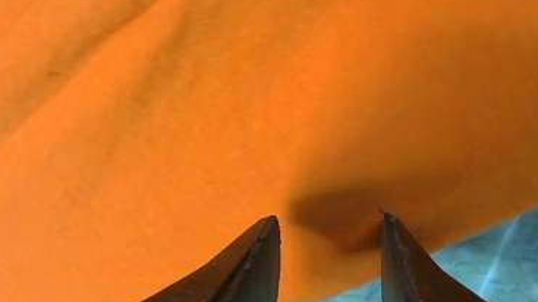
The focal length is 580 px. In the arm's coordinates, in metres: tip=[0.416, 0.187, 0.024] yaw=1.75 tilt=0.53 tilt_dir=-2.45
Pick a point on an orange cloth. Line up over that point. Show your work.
Orange cloth: at (159, 32)
Spot straight below the gripper: (336, 221)
Error right in the image ≈ -0.042 m
Error up in the image ≈ 0.050 m
Image right, in the arm's axes = (cos(yaw), sin(yaw)) = (cos(1.75), sin(1.75)) = (-0.178, 0.984)
Image up, in the arm's axes = (-sin(yaw), cos(yaw)) = (-0.984, -0.178)
Move = error right × image right + error up × image up = -0.042 × (-0.178, 0.984) + 0.050 × (-0.984, -0.178) = (-0.042, -0.050) m
Goal = tip + move = (0.416, 0.187) + (-0.042, -0.050) = (0.374, 0.137) m
Length of the move = √((-0.042)² + (-0.050)²) = 0.065 m
Lined up already (within 0.02 m)? 0.065 ≥ 0.02, so no
